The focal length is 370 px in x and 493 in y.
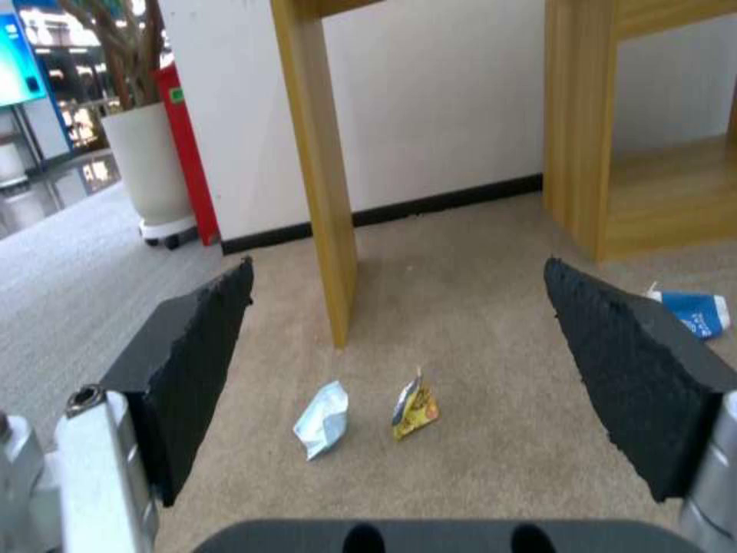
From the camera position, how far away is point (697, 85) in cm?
118.9

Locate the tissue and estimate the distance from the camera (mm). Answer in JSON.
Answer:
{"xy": [322, 419], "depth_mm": 628}

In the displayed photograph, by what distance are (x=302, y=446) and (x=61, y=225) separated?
2.95 metres

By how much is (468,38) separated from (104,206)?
2953 mm

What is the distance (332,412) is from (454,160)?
0.94 m

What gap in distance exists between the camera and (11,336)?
4.331ft

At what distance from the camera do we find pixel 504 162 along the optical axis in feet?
4.33

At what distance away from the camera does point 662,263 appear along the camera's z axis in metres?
0.85

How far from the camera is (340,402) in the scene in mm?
627

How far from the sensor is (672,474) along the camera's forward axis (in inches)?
3.08

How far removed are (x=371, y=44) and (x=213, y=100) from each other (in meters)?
0.58

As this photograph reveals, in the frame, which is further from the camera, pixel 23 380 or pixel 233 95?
pixel 233 95

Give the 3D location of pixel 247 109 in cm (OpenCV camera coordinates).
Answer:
(-43.6, -45.1, 132.4)

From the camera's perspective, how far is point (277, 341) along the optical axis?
940mm

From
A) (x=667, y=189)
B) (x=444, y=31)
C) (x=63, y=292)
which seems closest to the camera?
(x=667, y=189)

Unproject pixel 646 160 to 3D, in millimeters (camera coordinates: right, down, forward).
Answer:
(856, -267, 1118)

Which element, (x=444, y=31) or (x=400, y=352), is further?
(x=444, y=31)

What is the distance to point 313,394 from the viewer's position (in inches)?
30.06
